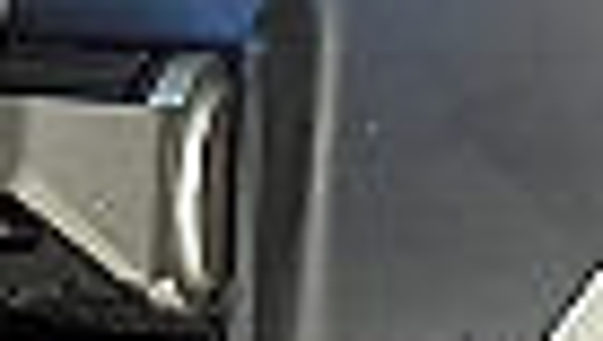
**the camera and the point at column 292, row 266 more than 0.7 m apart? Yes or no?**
No

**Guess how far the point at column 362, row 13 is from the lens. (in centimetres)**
40.4 cm

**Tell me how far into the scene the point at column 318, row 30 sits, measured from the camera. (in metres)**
0.406 m

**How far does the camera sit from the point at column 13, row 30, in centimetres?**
48.1 cm

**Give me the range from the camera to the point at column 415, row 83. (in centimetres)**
39.5 cm

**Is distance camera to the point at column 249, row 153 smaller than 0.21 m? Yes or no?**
No

